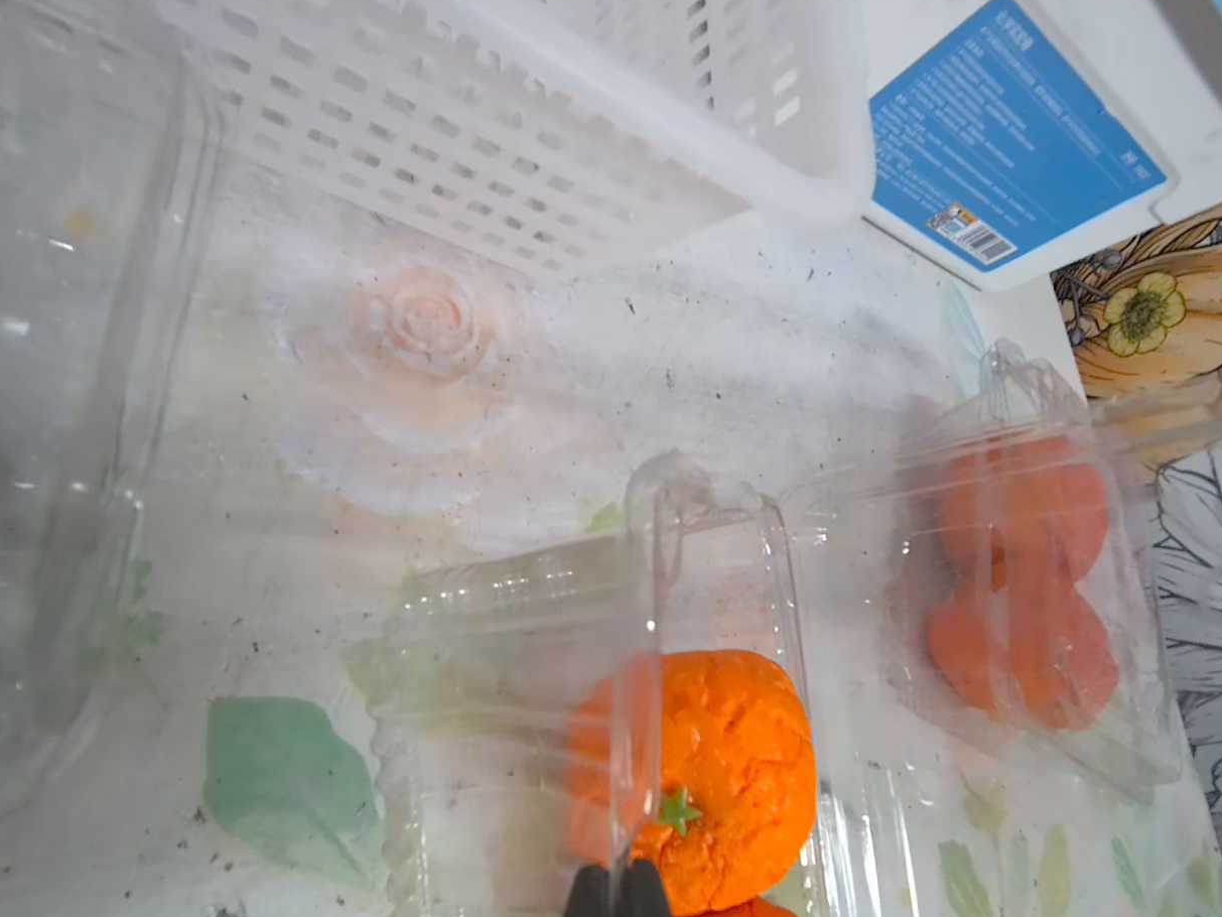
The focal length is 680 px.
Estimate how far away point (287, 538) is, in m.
0.170
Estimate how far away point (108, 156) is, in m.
0.165
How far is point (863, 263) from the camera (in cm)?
37.6
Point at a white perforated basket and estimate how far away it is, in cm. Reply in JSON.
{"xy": [680, 35], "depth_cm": 23.4}
